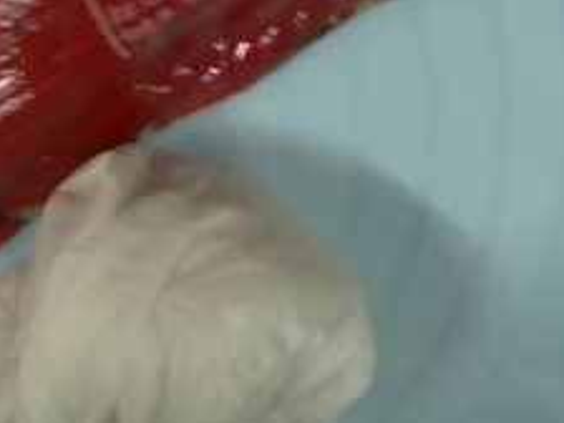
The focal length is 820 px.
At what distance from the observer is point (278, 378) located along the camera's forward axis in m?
0.08

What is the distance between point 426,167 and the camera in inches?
3.49

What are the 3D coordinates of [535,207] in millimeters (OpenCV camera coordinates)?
(24, 0, 90)

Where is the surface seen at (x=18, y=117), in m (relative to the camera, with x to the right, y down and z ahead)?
(-0.023, -0.008, 0.068)

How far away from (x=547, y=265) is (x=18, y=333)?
53mm

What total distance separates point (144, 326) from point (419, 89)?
36 mm

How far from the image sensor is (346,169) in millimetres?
89

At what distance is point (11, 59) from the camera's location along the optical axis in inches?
2.61

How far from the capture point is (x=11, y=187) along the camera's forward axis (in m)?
0.07

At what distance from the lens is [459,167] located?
0.291ft

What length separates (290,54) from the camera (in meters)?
0.08

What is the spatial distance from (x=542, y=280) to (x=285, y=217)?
27 mm

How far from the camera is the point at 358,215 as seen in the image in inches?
3.55

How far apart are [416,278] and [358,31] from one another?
1.04 inches

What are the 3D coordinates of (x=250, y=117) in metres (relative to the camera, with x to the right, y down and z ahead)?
(-0.004, -0.010, 0.087)

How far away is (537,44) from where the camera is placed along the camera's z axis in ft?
0.28

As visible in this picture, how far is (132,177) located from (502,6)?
0.126 ft

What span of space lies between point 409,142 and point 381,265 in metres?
0.01

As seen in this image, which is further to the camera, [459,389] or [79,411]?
[459,389]
